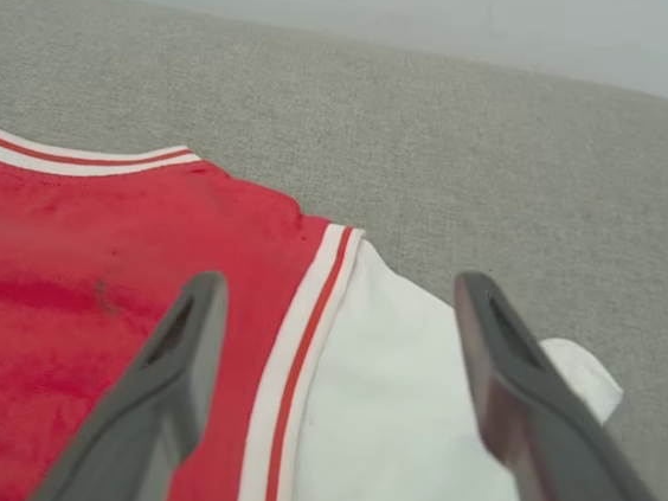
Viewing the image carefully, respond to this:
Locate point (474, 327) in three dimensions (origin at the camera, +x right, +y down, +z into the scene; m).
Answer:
(0.024, 0.013, 0.098)

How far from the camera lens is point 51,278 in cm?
20.3

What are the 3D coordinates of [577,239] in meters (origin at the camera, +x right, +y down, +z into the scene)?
(0.119, -0.005, 0.283)

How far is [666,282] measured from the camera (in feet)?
0.90

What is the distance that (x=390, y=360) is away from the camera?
21.8 cm

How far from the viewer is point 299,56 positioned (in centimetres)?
36.7

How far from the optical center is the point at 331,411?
205 mm

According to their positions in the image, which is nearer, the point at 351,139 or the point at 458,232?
the point at 458,232

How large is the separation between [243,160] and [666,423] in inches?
8.56

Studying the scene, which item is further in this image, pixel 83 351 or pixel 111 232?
pixel 111 232

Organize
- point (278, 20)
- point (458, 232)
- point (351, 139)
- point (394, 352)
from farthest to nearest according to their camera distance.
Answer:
1. point (278, 20)
2. point (351, 139)
3. point (458, 232)
4. point (394, 352)

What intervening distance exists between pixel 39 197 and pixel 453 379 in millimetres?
185

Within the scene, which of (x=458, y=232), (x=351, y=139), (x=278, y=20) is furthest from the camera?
(x=278, y=20)

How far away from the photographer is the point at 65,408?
0.18 meters

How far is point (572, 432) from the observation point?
0.08 m

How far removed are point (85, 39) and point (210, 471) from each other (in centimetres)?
27.7

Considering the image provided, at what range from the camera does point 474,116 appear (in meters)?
0.34

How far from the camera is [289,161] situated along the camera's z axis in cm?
28.8

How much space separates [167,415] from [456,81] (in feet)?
1.10

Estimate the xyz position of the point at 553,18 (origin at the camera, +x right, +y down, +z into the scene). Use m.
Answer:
(0.192, -0.203, 0.504)

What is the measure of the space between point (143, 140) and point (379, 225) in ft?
0.41

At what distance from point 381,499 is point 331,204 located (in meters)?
0.14

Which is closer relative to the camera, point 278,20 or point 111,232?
point 111,232
